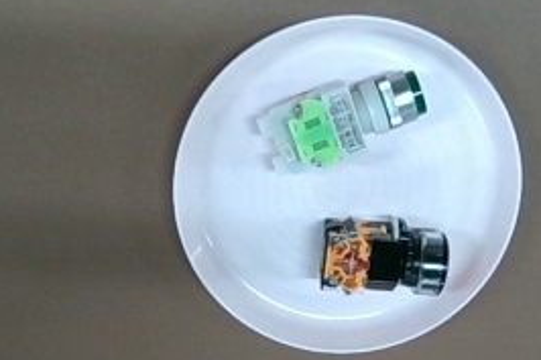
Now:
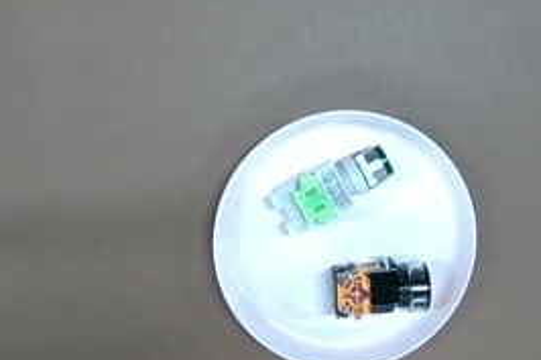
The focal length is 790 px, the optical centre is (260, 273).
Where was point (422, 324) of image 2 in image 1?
[428, 308]
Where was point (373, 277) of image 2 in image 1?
[375, 245]
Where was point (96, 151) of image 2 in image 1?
[35, 23]
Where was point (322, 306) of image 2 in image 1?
[306, 266]
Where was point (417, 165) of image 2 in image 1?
[458, 105]
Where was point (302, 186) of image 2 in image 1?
[301, 112]
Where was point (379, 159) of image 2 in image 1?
[410, 91]
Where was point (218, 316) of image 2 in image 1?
[173, 264]
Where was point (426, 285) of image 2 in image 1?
[441, 264]
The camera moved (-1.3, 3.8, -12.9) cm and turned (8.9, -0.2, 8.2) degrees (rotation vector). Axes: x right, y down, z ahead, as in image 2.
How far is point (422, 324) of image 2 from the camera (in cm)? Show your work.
Match in image 1: (428, 308)
Lens distortion: small
With the camera's turn undone = (428, 308) rotated by (-8.9, 0.2, -8.2) degrees = (446, 407)
Parallax in y = 407 − 324 = 83 px
Pixels from centre = 407 − 273 = 134 px
Depth = (focal length × move down − pixels from centre × move ahead) / parallax = (790 × 3.8 − 134 × (-12.9)) / 83 = (3002 − (-1728.6)) / 83 = 4730.6 / 83 = 57.0 cm
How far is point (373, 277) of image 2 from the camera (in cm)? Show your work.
Match in image 1: (375, 245)
Lens distortion: small
With the camera's turn undone = (375, 245) rotated by (-8.9, 0.2, -8.2) degrees = (382, 351)
Parallax in y = 351 − 277 = 74 px
Pixels from centre = 351 − 273 = 78 px
Depth = (focal length × move down − pixels from centre × move ahead) / parallax = (790 × 3.8 − 78 × (-12.9)) / 74 = (3002 − (-1006.2)) / 74 = 4008.2 / 74 = 54.2 cm
